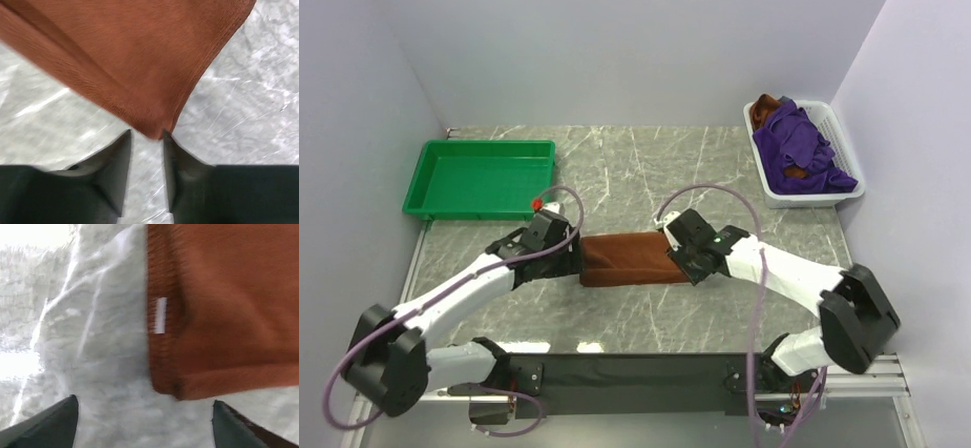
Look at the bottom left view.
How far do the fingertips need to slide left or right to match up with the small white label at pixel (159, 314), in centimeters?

Right 0.7cm.

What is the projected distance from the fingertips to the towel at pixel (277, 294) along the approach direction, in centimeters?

~10.0cm.

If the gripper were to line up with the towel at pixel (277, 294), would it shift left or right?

Right.

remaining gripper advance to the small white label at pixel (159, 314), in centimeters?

~7.6cm.

